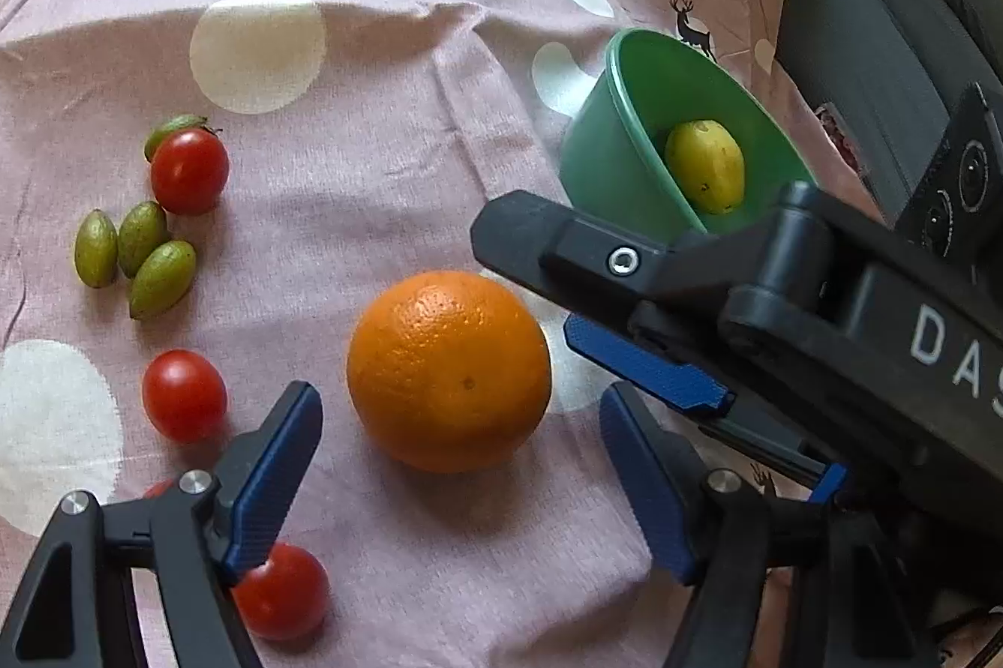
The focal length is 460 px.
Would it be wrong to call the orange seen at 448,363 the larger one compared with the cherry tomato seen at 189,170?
no
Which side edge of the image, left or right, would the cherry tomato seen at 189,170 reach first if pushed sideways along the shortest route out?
left
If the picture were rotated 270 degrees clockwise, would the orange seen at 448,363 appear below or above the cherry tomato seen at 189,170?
above
